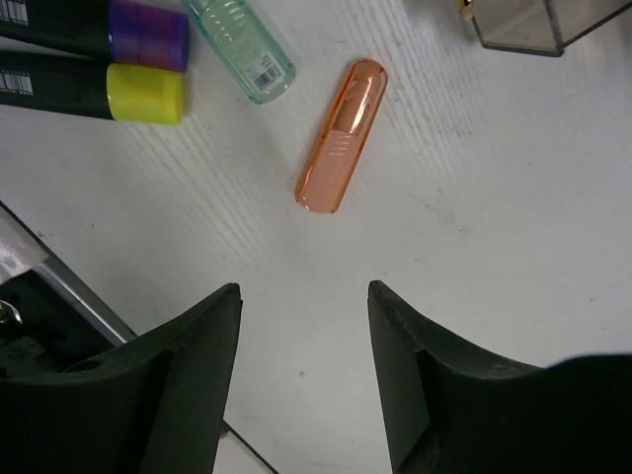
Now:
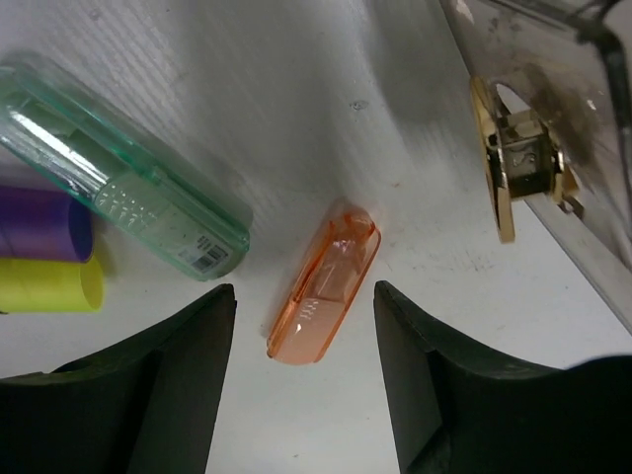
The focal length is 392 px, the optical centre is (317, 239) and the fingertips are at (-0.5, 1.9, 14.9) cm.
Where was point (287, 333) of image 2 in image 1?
[313, 171]
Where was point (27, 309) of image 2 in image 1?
[131, 117]
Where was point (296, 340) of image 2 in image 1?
[319, 179]
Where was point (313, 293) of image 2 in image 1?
[337, 126]
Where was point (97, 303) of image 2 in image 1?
[180, 120]
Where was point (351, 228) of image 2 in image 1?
[367, 68]
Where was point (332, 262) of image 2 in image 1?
[353, 93]
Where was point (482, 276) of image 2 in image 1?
[464, 143]
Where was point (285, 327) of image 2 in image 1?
[312, 165]
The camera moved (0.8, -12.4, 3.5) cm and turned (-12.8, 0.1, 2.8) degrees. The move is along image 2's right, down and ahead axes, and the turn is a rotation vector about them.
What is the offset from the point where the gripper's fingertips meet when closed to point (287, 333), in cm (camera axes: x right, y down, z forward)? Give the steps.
In image 1: (313, 171)
Lens distortion: small
With the camera's turn undone = (313, 171) rotated by (12.8, -0.1, -2.8) degrees = (306, 76)
Parallax in y = 76 - 333 = -257 px
Pixels from centre = 76 - 239 = -163 px
Depth = (focal length * move down - pixels from centre * move ahead) / parallax = (392 * (-12.4) - (-163) * 3.5) / (-257) = (-4860.8 - (-570.5)) / (-257) = -4290.3 / (-257) = 16.7 cm
Right of the camera = (x - centre x) * depth / focal length = (287 - 317) * 16.7 / 392 = -1.3 cm
Down from the camera = (y - centre y) * depth / focal length = (333 - 239) * 16.7 / 392 = 4.0 cm
From the fingertips = (right, down, depth) - fingertips = (-1.3, 4.0, 16.7) - (-0.5, 1.9, 14.9) = (-0.8, 2.1, 1.8) cm
Between the fingers? no
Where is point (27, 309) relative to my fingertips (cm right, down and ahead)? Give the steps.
In image 1: (131, 117)
Lens distortion: small
With the camera's turn undone = (131, 117) rotated by (12.8, -0.1, -2.8) degrees = (103, 23)
Parallax in y = 23 - 309 = -286 px
Pixels from centre = 23 - 239 = -216 px
Depth = (focal length * move down - pixels from centre * move ahead) / parallax = (392 * (-12.4) - (-216) * 3.5) / (-286) = (-4860.8 - (-756)) / (-286) = -4104.8 / (-286) = 14.4 cm
Right of the camera ≈ -10.9 cm
Down from the camera ≈ 2.6 cm
From the fingertips = (right, down, depth) - fingertips = (-10.9, 2.6, 14.4) - (-0.5, 1.9, 14.9) = (-10.4, 0.7, -0.5) cm
Between the fingers? no
